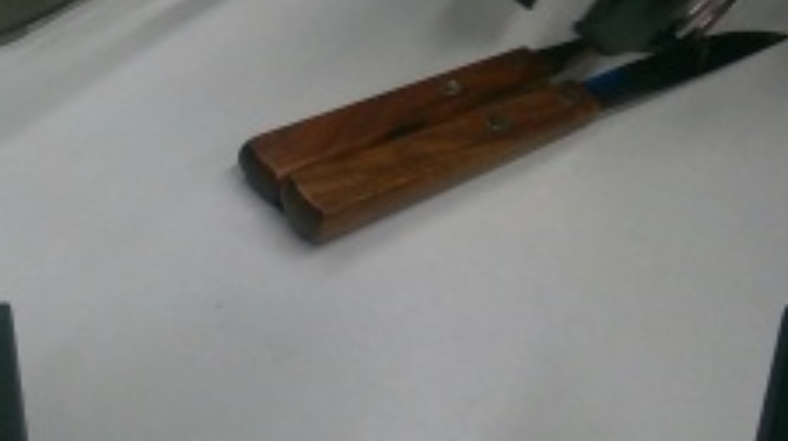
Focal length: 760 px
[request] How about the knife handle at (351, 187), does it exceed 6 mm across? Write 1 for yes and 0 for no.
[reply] 1
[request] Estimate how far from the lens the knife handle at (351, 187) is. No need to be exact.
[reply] About 18 cm from the camera.
